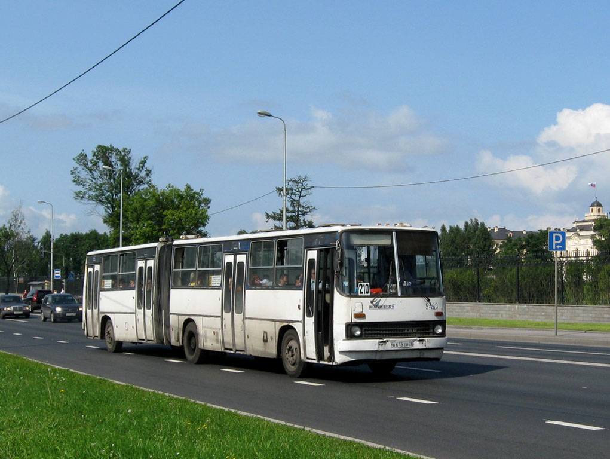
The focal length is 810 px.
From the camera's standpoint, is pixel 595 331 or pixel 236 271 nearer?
pixel 236 271

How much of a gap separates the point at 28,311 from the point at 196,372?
122ft

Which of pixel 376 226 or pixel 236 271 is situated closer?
pixel 376 226

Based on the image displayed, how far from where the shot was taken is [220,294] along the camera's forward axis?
58.6 feet

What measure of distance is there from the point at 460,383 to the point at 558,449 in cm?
575

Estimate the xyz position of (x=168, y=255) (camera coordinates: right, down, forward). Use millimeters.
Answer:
(-3453, 659, 20516)

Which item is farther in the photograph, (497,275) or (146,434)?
(497,275)

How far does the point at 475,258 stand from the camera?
3756 cm

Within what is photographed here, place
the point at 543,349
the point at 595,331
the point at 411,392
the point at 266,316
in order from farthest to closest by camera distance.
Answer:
the point at 595,331 > the point at 543,349 > the point at 266,316 > the point at 411,392

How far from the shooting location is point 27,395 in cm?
1110

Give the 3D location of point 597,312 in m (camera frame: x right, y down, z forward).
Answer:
(11.38, 3.22, 31.45)

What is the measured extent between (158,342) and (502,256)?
20444 mm

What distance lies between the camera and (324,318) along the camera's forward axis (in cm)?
1431

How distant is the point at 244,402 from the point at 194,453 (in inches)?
192

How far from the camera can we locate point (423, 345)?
1423 cm

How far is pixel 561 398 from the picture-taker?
11.9 metres

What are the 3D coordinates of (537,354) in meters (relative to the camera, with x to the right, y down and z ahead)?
(5.68, 3.06, 19.80)

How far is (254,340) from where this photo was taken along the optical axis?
53.9 ft

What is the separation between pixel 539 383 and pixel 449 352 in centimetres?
707

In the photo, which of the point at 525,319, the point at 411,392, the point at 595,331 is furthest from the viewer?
the point at 525,319

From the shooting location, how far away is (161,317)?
20.4m

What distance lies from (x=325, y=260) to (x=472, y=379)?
341 cm

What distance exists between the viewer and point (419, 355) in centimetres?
1427
